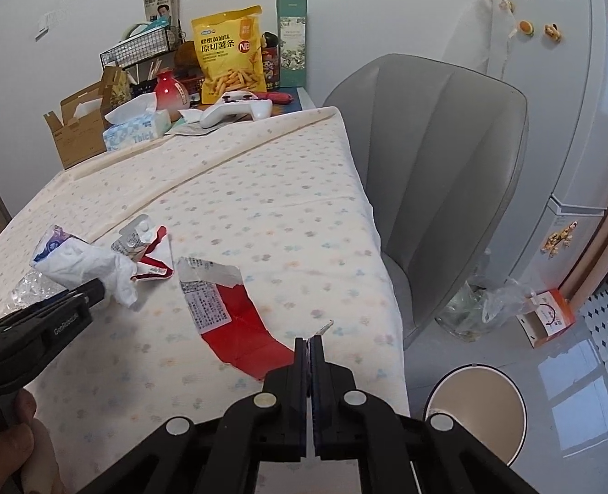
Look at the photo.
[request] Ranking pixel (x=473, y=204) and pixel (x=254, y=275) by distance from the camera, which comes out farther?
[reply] Pixel (x=473, y=204) is more distant.
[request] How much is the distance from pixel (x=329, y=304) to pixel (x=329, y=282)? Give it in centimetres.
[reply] They're about 2 centimetres apart.
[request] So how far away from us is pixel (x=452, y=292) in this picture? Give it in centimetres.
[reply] Its depth is about 45 centimetres.
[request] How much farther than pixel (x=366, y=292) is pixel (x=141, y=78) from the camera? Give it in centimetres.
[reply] My estimate is 47 centimetres.
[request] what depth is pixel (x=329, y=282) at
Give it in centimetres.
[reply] The depth is 22 centimetres.
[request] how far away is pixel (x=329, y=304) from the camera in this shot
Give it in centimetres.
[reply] Around 20 centimetres.
